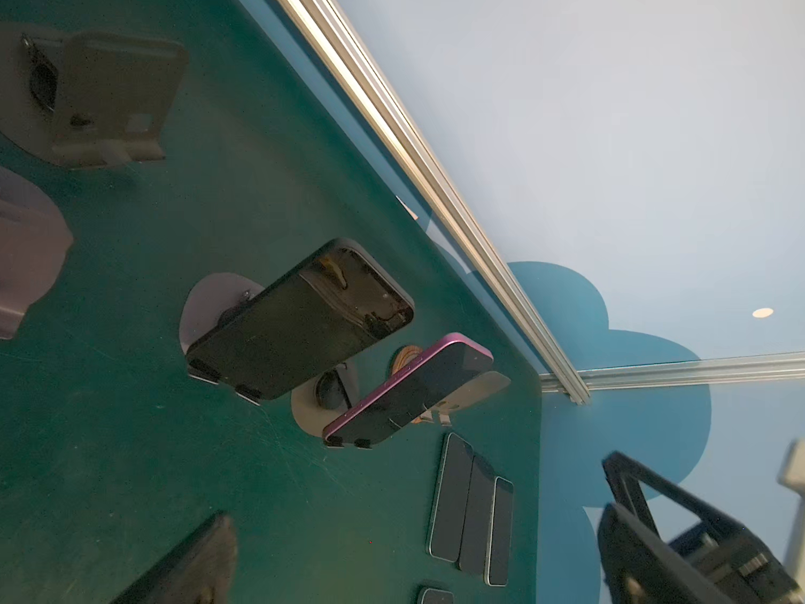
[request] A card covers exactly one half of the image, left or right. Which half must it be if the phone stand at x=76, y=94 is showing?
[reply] Right.
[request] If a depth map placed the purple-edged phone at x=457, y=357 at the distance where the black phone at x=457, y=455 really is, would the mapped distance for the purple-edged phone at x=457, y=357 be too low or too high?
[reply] Too high.
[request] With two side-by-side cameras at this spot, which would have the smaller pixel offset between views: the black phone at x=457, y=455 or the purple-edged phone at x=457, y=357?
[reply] The black phone.
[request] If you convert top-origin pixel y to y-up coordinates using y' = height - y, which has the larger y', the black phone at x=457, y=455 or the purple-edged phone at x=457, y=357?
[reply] The purple-edged phone.
